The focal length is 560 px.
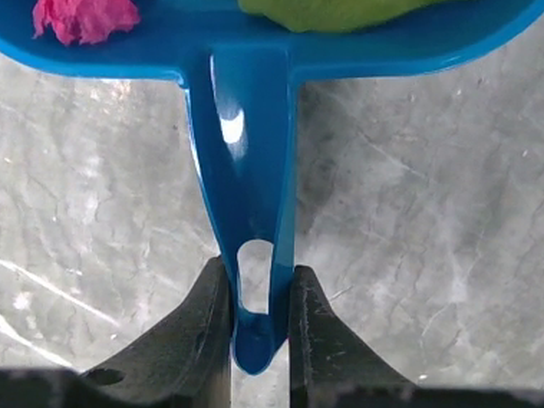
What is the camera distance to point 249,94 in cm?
11.0

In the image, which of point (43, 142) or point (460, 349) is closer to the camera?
point (43, 142)

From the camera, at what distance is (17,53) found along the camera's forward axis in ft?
0.345

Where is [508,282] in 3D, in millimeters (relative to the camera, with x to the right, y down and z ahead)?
(73, 24, 169)

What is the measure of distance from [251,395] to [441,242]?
0.093 metres

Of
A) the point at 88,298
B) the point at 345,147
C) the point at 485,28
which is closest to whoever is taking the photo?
the point at 485,28

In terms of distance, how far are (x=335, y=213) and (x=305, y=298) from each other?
0.150 feet

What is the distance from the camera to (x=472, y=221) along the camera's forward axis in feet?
0.512

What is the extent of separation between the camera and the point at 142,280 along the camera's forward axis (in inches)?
6.85

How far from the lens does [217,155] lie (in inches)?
4.61

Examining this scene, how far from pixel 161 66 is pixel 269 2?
24 millimetres

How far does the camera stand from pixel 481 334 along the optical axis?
183 mm

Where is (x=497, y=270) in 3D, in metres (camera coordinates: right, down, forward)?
(0.068, 0.020, 0.167)

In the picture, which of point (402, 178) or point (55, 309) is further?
point (55, 309)

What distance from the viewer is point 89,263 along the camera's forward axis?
17.0 cm

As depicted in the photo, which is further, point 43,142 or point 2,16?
point 43,142

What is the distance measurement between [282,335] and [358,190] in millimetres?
44

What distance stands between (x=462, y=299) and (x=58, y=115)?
12.9cm

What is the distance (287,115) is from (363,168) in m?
0.044

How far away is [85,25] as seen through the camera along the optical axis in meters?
0.107

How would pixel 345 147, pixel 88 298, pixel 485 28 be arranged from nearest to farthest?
pixel 485 28 → pixel 345 147 → pixel 88 298

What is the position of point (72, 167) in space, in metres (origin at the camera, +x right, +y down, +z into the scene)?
(-0.053, -0.010, 0.151)

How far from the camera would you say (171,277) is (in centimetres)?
17.3
